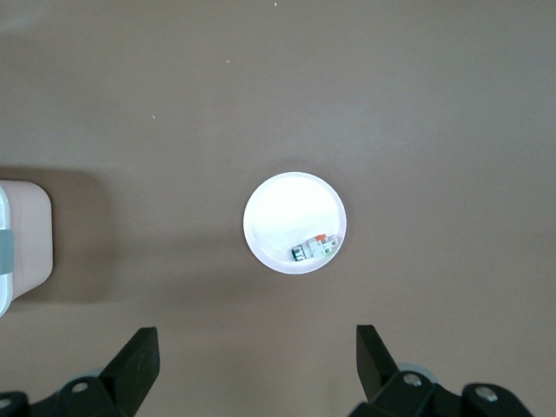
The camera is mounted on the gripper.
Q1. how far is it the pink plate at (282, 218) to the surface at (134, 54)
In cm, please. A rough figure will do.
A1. About 40 cm

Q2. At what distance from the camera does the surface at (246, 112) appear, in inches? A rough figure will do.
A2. About 24 in

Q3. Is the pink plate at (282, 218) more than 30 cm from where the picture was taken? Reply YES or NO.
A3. YES

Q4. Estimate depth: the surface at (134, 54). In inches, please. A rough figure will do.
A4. About 24 in

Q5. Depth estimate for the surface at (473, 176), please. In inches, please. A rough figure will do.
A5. About 24 in

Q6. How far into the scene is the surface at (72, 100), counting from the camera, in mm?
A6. About 610 mm

